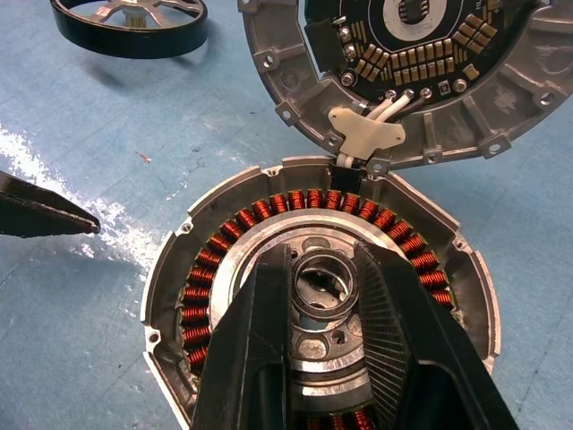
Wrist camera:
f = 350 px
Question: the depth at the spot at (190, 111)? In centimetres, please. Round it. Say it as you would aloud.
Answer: nineteen centimetres

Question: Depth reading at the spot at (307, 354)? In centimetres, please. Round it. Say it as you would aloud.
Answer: nine centimetres

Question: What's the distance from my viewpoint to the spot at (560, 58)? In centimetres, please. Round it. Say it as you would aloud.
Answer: nine centimetres

